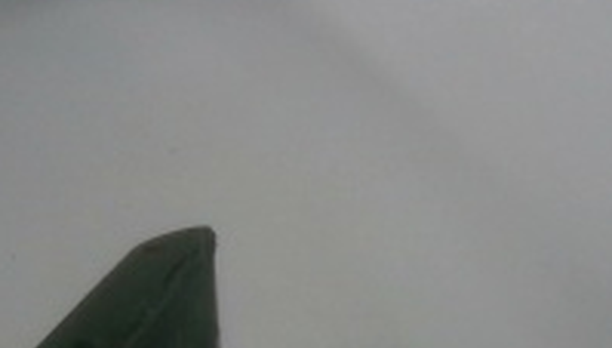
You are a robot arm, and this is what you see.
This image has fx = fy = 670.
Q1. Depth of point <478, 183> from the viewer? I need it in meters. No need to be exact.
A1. 0.24 m

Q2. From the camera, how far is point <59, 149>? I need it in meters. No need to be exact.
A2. 0.26 m

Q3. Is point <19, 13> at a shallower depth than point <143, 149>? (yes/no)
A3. no

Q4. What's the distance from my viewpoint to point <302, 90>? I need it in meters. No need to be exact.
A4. 0.28 m

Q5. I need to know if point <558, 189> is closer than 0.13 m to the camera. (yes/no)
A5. no

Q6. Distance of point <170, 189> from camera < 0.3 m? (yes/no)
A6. yes

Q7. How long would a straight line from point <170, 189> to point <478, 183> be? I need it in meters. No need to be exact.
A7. 0.11 m

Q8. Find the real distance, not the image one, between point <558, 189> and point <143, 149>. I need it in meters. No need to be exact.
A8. 0.15 m

